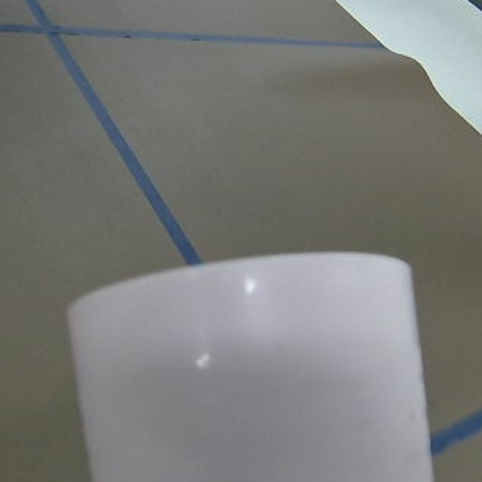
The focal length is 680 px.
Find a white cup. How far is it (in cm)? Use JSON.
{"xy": [254, 411], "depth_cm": 11.0}
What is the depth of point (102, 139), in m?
0.45
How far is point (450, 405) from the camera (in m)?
0.39
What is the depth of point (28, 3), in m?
0.55
